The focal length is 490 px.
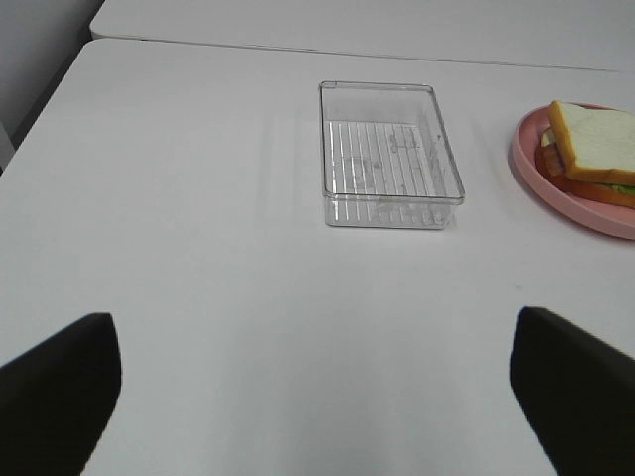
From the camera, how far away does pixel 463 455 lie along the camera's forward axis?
0.341 meters

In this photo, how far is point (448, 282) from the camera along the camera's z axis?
0.445 m

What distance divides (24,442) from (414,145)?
534 millimetres

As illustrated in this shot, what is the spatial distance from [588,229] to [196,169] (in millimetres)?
409

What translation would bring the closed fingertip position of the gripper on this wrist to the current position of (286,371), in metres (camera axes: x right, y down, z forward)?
(-0.022, 0.087, 0.253)

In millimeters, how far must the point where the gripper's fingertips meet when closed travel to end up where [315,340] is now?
281

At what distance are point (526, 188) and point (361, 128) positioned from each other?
0.198 meters

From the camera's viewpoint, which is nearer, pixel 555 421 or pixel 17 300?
pixel 555 421

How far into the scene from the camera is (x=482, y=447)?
13.62 inches

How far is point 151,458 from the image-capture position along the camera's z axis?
32.5 cm

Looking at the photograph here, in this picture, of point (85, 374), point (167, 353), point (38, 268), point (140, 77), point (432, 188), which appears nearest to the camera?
point (85, 374)

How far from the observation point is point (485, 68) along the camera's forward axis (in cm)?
70.3

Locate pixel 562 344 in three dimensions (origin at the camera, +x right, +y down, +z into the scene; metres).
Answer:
(0.050, 0.026, 0.101)

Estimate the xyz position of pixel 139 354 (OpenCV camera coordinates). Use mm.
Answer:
(-134, 105, 374)

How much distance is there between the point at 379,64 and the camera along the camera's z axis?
689 mm

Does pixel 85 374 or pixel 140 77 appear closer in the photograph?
pixel 85 374

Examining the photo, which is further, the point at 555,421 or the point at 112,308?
the point at 112,308

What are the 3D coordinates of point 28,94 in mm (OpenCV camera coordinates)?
(-373, -157, 642)

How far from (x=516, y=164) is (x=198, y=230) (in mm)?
352

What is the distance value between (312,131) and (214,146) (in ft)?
0.378

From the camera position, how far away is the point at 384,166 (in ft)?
1.797

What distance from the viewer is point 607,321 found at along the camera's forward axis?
0.429 m

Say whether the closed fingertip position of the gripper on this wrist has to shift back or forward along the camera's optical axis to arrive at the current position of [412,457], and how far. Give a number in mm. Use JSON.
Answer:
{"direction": "forward", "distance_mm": 216}

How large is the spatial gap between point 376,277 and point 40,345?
36.2 cm

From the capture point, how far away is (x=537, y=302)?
43.7 centimetres

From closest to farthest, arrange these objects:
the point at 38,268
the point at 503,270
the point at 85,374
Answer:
the point at 85,374, the point at 38,268, the point at 503,270

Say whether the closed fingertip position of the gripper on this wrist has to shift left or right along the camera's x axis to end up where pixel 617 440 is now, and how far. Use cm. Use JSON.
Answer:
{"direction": "right", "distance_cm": 5.2}
